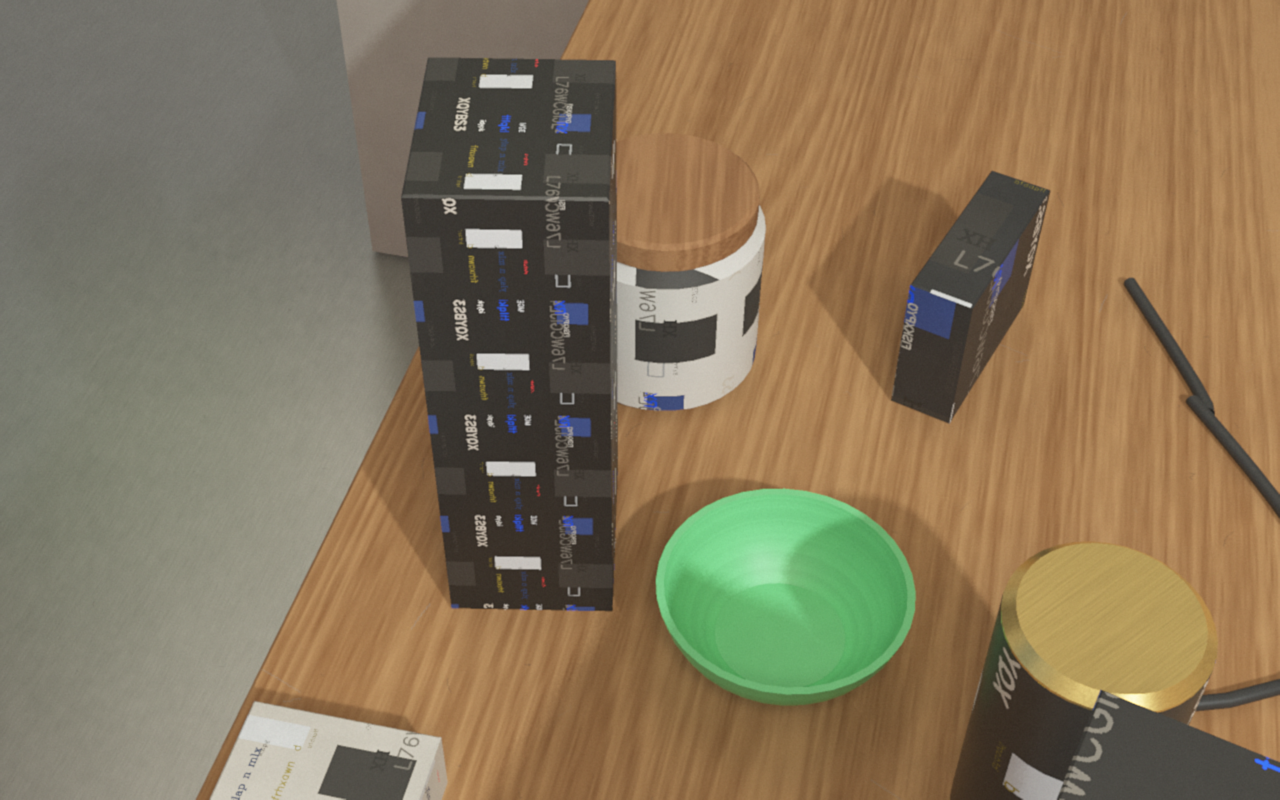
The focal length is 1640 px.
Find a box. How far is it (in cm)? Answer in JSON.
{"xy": [968, 295], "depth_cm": 68.6}
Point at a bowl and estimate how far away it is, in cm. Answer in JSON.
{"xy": [785, 595], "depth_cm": 66.0}
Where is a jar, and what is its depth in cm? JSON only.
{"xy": [685, 270], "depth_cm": 67.8}
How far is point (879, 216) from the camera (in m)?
0.83
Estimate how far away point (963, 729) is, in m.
0.62
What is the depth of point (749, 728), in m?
0.62
